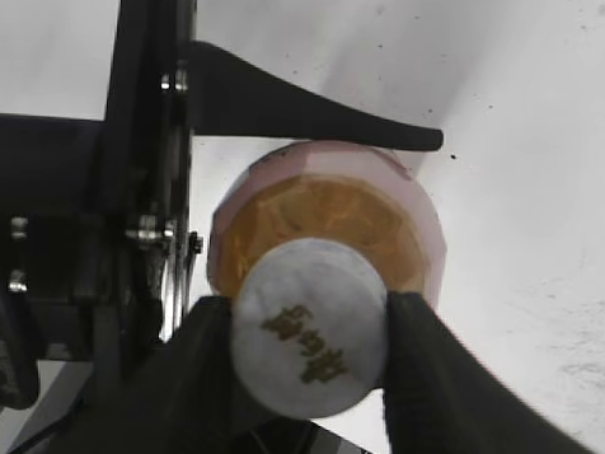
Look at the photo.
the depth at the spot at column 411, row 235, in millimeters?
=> 148 mm
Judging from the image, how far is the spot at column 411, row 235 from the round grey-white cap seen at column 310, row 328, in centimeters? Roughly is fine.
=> 5 cm
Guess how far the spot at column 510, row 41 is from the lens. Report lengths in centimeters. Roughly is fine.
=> 29 cm
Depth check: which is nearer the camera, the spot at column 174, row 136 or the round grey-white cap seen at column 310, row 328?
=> the round grey-white cap seen at column 310, row 328
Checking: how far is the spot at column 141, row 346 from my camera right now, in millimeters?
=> 172 mm
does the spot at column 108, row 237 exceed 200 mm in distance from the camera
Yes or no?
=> no
